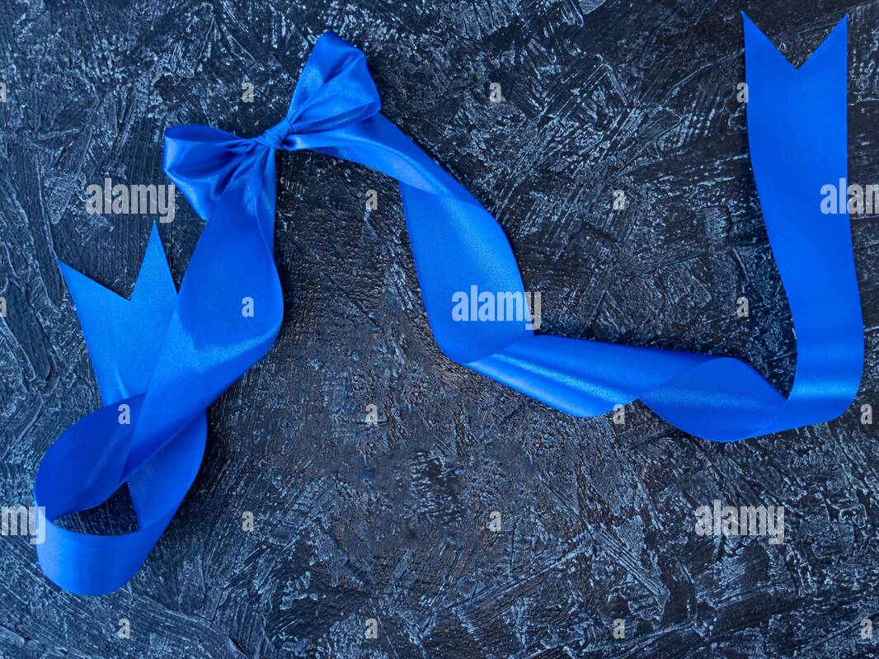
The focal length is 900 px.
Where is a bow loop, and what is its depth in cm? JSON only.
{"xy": [332, 90], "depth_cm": 34.9}
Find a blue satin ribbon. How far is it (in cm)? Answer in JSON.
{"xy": [453, 261], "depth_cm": 35.6}
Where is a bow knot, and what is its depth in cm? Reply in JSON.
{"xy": [306, 115], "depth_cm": 35.1}
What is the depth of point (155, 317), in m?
0.364
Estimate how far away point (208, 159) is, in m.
0.351
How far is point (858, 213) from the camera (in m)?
0.354
